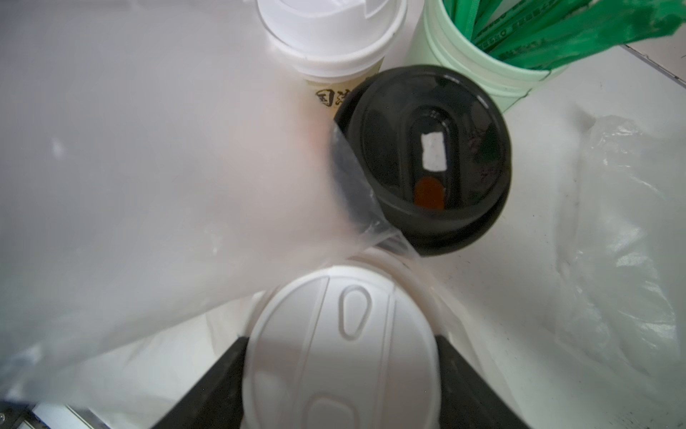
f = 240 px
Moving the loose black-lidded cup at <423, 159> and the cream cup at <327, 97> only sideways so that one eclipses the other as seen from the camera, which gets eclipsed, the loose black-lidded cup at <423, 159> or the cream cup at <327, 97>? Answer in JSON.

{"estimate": "the cream cup"}

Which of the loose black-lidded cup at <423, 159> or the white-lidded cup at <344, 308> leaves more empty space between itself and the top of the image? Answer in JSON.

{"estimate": "the white-lidded cup"}

